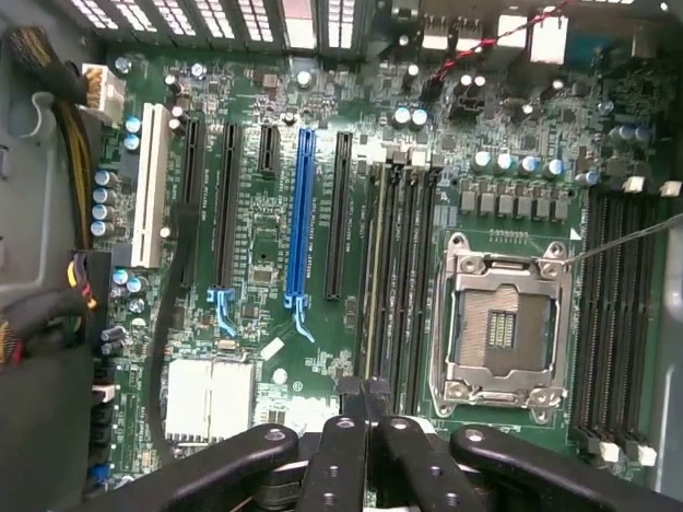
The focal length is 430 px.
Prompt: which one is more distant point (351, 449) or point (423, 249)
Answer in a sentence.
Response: Point (423, 249) is further.

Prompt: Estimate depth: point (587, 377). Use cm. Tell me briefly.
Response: 24.1 cm from the camera.

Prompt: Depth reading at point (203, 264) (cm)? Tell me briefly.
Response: Depth: 23.8 cm.

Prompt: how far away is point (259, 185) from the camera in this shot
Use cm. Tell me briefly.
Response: Depth: 24.0 cm.

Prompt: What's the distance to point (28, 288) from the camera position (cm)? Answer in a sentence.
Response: The camera is 20.1 cm from point (28, 288).

